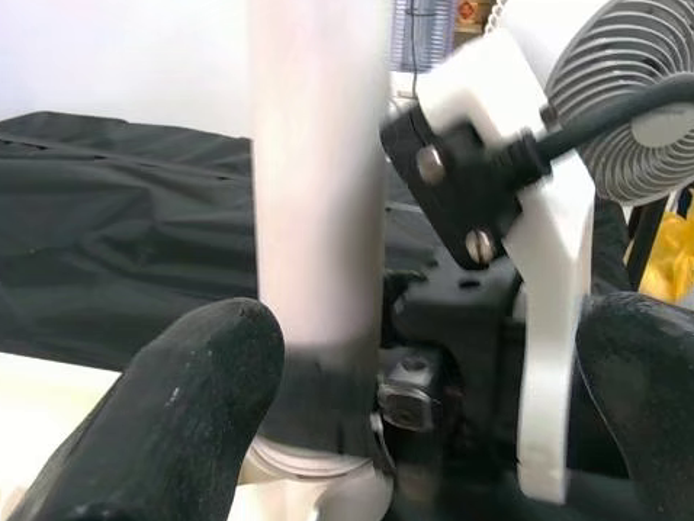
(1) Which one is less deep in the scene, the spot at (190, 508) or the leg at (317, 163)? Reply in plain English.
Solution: The spot at (190, 508) sits closer.
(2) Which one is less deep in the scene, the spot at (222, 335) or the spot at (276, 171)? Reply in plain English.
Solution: The spot at (222, 335) sits closer.
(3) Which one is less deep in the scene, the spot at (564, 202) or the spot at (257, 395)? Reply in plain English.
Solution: The spot at (257, 395) sits closer.
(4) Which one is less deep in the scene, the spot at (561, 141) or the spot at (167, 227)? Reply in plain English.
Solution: The spot at (561, 141) sits closer.
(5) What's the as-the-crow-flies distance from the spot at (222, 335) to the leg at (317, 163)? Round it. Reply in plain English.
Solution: roughly 4 in
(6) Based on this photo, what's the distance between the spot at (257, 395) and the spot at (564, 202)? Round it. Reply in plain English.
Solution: Looks like 3 in.
